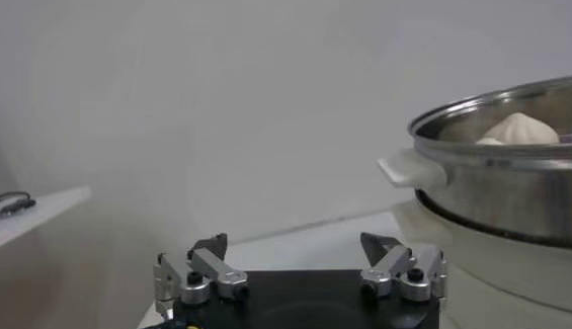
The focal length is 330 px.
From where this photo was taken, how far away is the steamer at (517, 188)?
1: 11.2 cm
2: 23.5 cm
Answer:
2: 23.5 cm
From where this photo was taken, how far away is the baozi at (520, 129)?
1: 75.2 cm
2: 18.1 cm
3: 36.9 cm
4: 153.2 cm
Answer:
3: 36.9 cm
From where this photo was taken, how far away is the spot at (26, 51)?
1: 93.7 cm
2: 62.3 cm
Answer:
2: 62.3 cm
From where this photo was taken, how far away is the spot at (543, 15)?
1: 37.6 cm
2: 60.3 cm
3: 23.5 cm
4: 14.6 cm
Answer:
2: 60.3 cm
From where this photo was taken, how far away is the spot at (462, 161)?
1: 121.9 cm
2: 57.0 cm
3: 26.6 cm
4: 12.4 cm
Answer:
3: 26.6 cm
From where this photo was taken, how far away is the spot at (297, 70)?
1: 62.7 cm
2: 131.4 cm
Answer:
1: 62.7 cm
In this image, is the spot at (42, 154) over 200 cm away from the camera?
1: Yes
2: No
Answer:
2: No
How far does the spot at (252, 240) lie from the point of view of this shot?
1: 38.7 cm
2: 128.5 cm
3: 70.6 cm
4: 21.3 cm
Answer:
3: 70.6 cm
